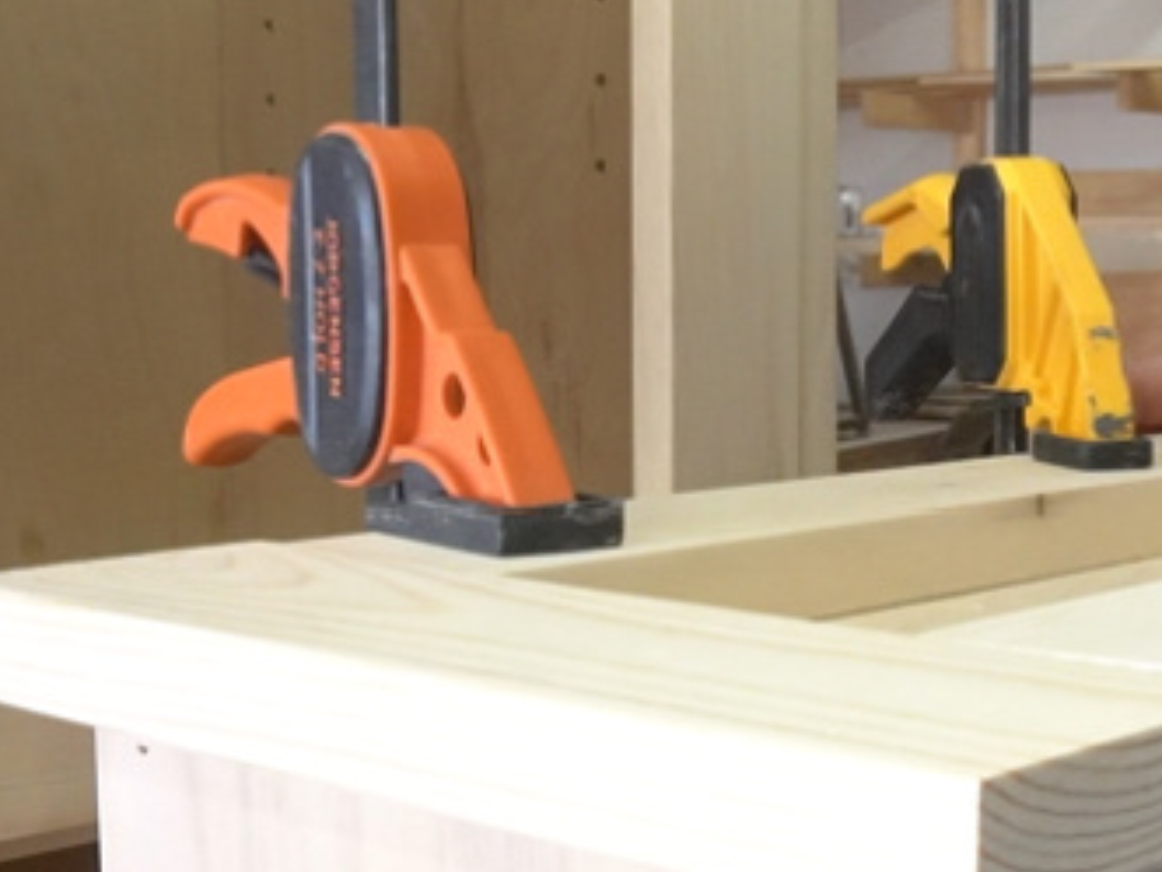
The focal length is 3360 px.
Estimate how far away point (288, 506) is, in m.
2.02
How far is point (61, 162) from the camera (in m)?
1.89
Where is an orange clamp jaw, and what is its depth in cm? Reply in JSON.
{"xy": [386, 344], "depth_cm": 112.5}
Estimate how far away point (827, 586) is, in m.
1.19
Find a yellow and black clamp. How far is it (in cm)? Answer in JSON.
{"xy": [1009, 309], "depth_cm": 140.7}
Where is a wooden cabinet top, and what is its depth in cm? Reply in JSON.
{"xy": [908, 656], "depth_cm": 92.6}
